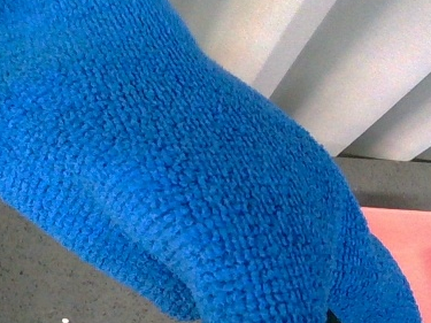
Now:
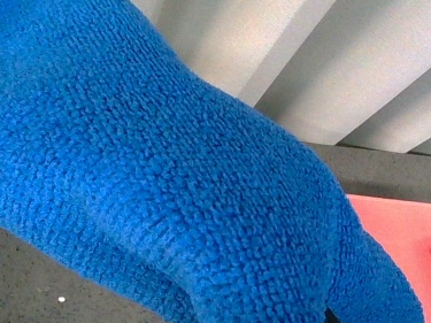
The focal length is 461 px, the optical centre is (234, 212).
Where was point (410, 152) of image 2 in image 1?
[414, 159]
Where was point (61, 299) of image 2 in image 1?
[65, 320]
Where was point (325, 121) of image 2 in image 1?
[329, 129]
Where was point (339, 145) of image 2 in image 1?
[341, 156]
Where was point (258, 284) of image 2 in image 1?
moved
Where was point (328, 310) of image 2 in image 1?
on the gripper
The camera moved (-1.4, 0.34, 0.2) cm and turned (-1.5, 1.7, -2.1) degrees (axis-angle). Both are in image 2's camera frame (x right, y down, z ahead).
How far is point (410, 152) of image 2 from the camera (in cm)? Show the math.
Same point in image 1: (414, 159)
Lens distortion: small
Without the rotation = (414, 159) rotated by (1.5, -1.7, 2.1) degrees = (401, 154)
Disparity in x = 401 - 410 = -9 px, too small to triangulate
Depth by eye ≈ 79.3 cm
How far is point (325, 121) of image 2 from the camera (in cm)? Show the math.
Same point in image 1: (329, 129)
Lens distortion: small
Without the rotation = (329, 129) rotated by (1.5, -1.7, 2.1) degrees = (318, 120)
Disparity in x = 318 - 325 = -7 px, too small to triangulate
Depth by eye ≈ 60.6 cm
